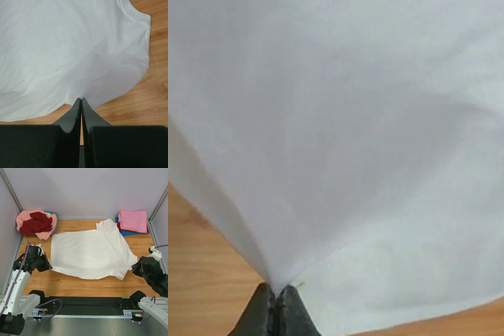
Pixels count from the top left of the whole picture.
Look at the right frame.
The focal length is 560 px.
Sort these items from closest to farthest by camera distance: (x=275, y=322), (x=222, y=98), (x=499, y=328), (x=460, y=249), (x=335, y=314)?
(x=275, y=322)
(x=222, y=98)
(x=335, y=314)
(x=460, y=249)
(x=499, y=328)

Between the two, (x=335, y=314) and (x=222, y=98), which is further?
(x=335, y=314)

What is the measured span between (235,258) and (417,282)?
127mm

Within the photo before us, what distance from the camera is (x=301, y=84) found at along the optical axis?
274mm

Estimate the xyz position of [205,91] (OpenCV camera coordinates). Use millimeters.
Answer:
(-60, -35, 254)

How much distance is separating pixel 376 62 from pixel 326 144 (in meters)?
0.048

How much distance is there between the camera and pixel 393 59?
0.962 feet

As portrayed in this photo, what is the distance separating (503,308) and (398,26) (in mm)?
233

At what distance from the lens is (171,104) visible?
9.77 inches

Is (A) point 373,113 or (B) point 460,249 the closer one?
(A) point 373,113

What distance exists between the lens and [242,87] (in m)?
0.261

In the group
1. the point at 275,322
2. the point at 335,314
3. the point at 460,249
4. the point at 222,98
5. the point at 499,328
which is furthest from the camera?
the point at 499,328

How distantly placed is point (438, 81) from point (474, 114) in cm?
3.4

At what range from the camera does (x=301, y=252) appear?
0.310 m

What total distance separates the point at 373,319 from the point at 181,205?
154mm

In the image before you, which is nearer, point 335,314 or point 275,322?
point 275,322

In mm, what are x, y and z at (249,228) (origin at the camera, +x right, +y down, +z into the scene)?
(-46, 32, 289)

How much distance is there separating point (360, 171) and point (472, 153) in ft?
0.243

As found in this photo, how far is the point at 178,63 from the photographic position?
24.4 cm

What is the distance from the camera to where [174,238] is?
0.898ft

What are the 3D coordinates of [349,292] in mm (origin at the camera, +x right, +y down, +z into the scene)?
(8, 77, 340)

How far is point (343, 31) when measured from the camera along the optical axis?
0.275m

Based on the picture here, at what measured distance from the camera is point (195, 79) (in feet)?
0.819
